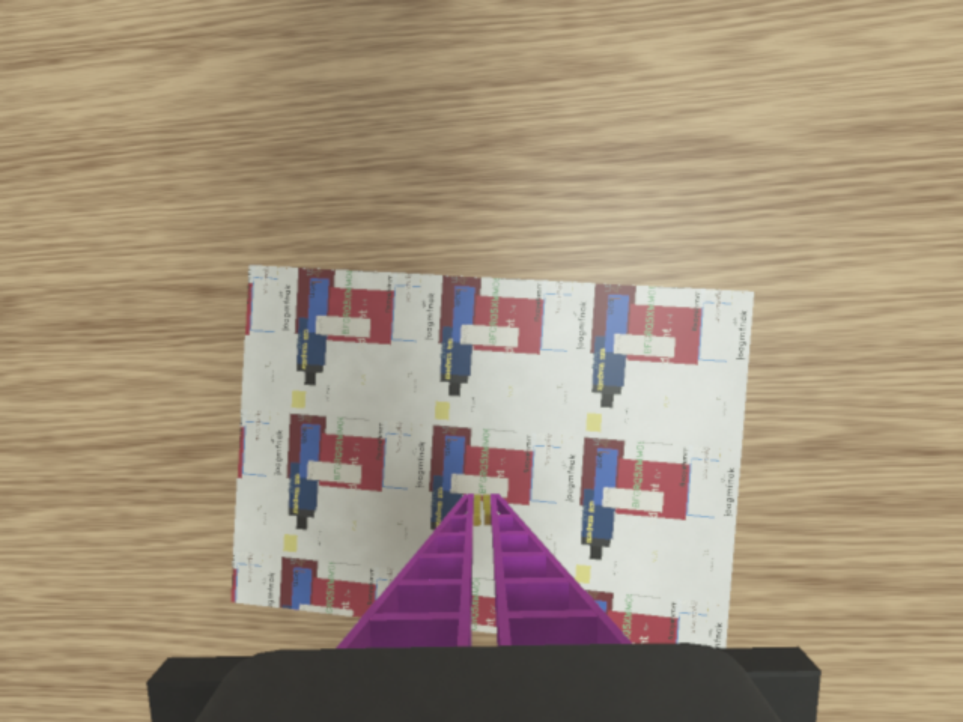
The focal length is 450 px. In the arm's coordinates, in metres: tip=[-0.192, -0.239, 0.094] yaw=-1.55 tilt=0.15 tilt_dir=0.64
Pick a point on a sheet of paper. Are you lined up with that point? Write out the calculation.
Sheet of paper: pixel (491, 411)
Going straight down, the gripper lands at: (497, 440)
Error right in the image ~ -0.003 m
Error up in the image ~ 0.017 m
Image right, in the arm's axes = (cos(yaw), sin(yaw)) = (cos(-1.55), sin(-1.55)) = (0.021, -1.000)
Image up, in the arm's axes = (-sin(yaw), cos(yaw)) = (1.000, 0.021)
Move = error right * image right + error up * image up = -0.003 * (0.021, -1.000) + 0.017 * (1.000, 0.021) = (0.017, 0.003) m
New position = tip + move = (-0.192, -0.239) + (0.017, 0.003) = (-0.175, -0.236) m
Length of the move = sqrt(0.017**2 + 0.003**2) = 0.017 m
Lined up (within 0.02 m)? 0.017 < 0.02, so yes
